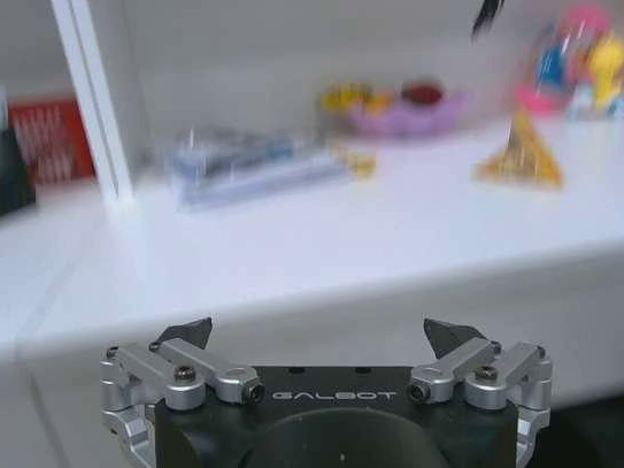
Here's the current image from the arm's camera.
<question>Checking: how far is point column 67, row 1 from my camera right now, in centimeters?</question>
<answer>45.6cm</answer>
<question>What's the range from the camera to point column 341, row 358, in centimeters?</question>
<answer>33.1cm</answer>
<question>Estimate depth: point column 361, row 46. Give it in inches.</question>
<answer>29.3in</answer>
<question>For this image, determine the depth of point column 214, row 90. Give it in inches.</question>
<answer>28.6in</answer>
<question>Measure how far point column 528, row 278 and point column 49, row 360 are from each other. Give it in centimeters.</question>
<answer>33.1cm</answer>
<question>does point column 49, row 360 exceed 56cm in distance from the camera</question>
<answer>nope</answer>
